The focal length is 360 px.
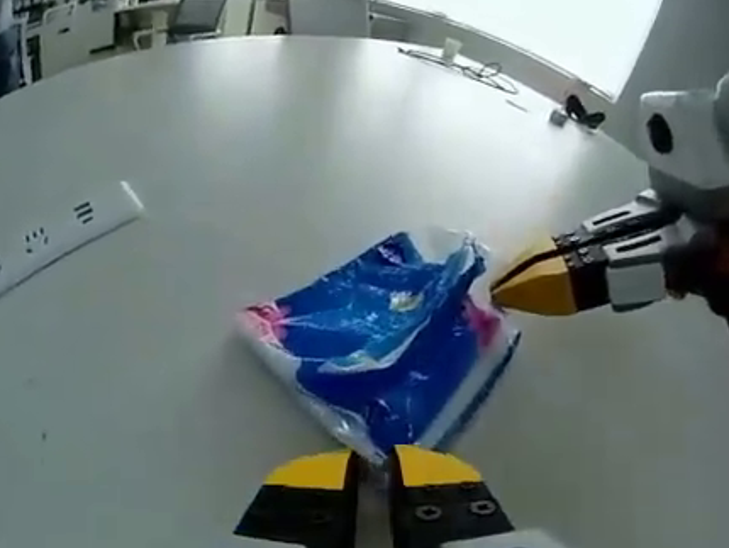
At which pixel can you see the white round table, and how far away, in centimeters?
[244, 124], 32.6 centimeters

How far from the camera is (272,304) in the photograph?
17.3 cm

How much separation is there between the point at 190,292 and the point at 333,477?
0.417ft

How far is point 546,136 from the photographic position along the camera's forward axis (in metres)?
0.640

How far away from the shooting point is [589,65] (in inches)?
55.20

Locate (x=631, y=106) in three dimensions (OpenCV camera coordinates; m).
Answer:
(1.379, -0.906, 1.323)

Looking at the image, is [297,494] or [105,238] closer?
[297,494]

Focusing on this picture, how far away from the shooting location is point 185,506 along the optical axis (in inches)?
4.00

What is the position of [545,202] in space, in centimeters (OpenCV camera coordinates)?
(20.8, -8.5, 37.1)

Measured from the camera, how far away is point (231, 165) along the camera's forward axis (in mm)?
267

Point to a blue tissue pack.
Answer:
(382, 338)

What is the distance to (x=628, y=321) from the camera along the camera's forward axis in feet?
0.836

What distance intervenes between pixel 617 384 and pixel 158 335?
289mm

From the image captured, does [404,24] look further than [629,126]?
Yes

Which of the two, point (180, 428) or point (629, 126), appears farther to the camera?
point (629, 126)

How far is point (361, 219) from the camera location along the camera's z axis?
0.826 ft

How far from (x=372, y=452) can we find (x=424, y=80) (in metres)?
0.744

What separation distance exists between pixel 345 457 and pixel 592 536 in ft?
0.484

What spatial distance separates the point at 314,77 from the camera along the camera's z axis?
50.2 cm
